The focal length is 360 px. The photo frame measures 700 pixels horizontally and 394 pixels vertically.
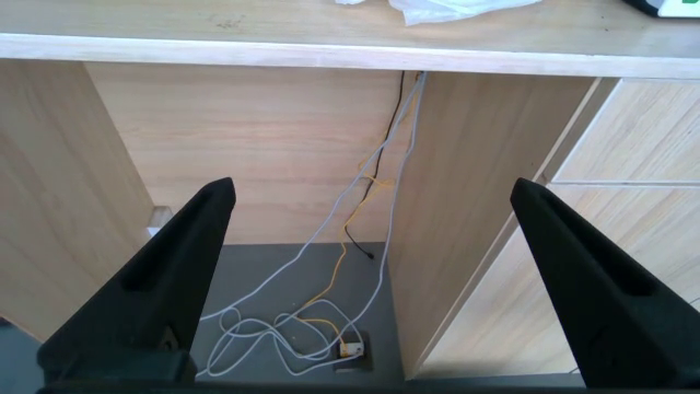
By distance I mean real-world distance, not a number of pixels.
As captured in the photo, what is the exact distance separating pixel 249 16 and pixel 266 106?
63.8 cm

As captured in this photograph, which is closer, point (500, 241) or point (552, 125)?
point (552, 125)

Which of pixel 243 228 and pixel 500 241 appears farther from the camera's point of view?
pixel 243 228

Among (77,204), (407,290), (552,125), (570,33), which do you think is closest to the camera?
(570,33)

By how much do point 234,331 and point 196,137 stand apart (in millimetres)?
587

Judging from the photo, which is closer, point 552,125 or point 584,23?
point 584,23

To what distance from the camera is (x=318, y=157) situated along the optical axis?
1019 millimetres

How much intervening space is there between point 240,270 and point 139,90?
2.087ft

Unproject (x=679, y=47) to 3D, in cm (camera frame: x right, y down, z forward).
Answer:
(27.8, -13.0, 31.3)

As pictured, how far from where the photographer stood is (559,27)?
318 millimetres

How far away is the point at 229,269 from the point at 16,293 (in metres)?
0.637

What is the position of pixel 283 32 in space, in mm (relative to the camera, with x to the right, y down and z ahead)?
(-48, -121, 261)

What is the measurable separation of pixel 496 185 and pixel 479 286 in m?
0.167

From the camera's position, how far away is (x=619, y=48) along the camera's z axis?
0.298 metres

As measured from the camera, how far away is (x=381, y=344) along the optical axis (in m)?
1.120

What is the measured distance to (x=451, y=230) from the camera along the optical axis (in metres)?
0.695

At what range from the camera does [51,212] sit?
0.701m

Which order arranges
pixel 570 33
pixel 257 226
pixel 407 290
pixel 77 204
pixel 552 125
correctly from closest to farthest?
1. pixel 570 33
2. pixel 552 125
3. pixel 77 204
4. pixel 407 290
5. pixel 257 226

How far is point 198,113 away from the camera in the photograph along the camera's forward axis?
35.42 inches

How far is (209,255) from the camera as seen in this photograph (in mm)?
106

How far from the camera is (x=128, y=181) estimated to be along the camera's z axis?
0.971m

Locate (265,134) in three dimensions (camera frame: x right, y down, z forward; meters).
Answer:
(-0.222, -0.177, 0.954)

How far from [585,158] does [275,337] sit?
3.230 ft
